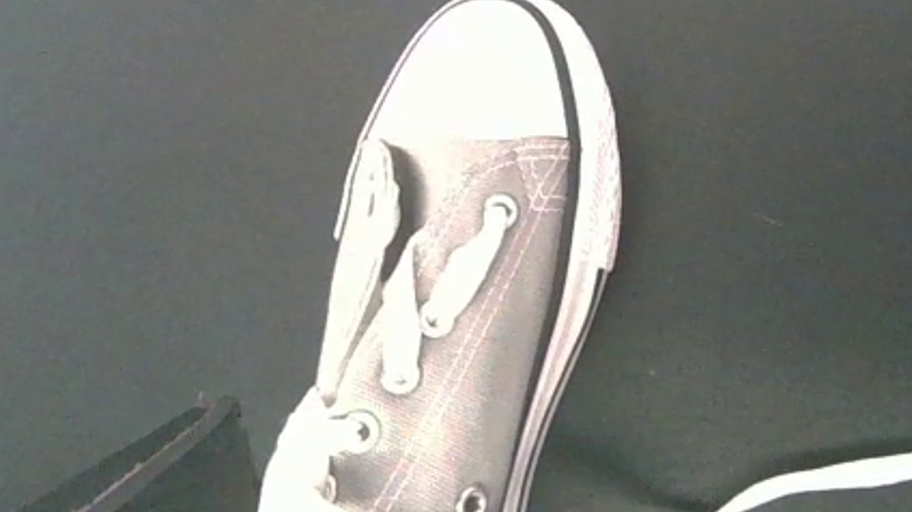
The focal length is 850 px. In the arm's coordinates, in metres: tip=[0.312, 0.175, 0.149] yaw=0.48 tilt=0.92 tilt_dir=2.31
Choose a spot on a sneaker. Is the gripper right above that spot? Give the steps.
Sneaker: pixel (463, 328)
Spot straight below the gripper: (769, 503)
Gap right in the picture ~ -0.066 m
Gap up in the picture ~ 0.040 m
Picture right, in the arm's axes = (cos(yaw), sin(yaw)) = (cos(0.48), sin(0.48)) = (0.887, 0.462)
Picture up, in the arm's axes = (-sin(yaw), cos(yaw)) = (-0.462, 0.887)
Move = gap right * picture right + gap up * picture up = -0.066 * (0.887, 0.462) + 0.040 * (-0.462, 0.887) = (-0.077, 0.005) m
Target = tip + move = (0.312, 0.175) + (-0.077, 0.005) = (0.235, 0.180) m
Length of the move = sqrt((-0.077)**2 + 0.005**2) = 0.077 m
Lined up (within 0.02 m)? 0.077 >= 0.02, so no
